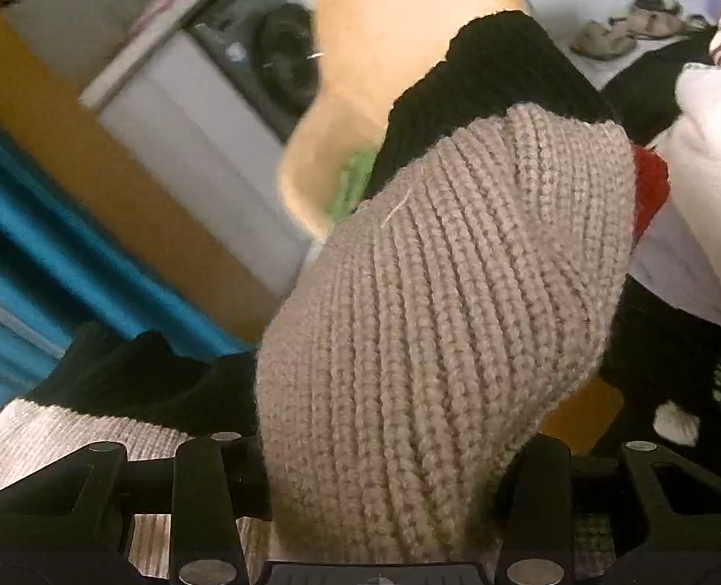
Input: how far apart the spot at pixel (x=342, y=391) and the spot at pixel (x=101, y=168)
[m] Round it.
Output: 1.48 meters
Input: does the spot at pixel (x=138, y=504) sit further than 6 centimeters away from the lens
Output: yes
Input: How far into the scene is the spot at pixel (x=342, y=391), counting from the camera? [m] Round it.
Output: 0.08 meters
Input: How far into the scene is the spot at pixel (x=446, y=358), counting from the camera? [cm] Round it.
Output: 8 centimeters
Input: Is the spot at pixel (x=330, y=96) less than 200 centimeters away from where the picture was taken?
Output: yes
